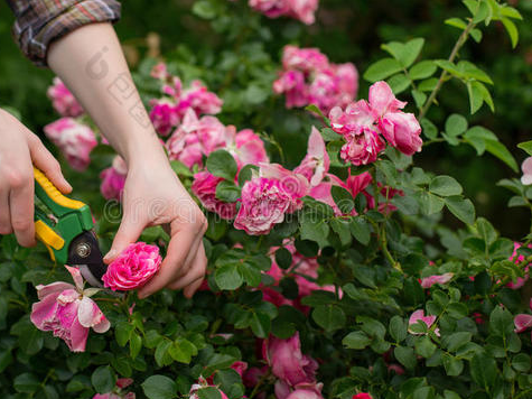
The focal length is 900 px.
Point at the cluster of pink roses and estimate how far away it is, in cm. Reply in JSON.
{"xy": [375, 127], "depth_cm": 81.9}
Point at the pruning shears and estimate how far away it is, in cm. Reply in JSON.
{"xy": [66, 230], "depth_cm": 80.2}
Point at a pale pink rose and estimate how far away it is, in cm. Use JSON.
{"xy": [68, 312], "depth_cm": 80.4}
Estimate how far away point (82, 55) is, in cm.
94.9
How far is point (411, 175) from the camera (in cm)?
86.5
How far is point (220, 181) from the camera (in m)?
0.901
